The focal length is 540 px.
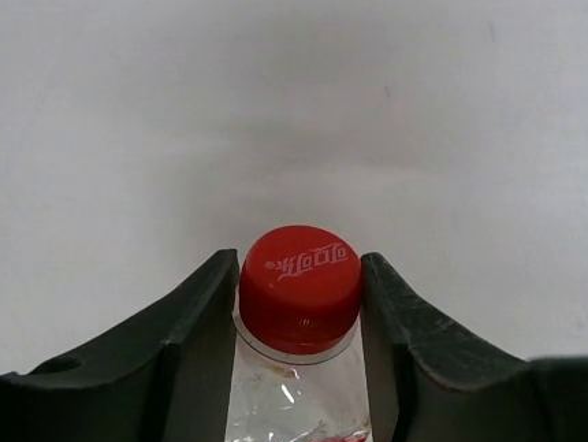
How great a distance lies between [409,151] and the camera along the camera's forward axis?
16.8 centimetres

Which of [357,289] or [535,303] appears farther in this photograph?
[535,303]

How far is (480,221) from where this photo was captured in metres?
0.170

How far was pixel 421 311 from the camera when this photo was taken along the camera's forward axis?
0.098 m

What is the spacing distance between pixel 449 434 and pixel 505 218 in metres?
0.128

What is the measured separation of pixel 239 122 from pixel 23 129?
0.103 m

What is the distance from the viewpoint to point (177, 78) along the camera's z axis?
18.6 cm

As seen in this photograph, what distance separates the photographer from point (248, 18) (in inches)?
6.52

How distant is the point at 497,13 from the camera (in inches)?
5.46

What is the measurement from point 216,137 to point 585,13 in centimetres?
12.2

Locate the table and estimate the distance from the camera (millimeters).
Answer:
[317,60], 164 millimeters

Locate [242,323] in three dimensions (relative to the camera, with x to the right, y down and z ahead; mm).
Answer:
(-13, 25, 135)

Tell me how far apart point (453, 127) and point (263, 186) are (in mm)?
71

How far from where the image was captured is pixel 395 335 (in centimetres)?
8.6

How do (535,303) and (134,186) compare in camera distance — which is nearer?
(535,303)

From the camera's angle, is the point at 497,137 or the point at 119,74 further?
the point at 119,74

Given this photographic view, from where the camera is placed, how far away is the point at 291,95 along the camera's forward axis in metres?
0.173

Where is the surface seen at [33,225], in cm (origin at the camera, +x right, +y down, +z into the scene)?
(-12.2, 0.2, 25.6)
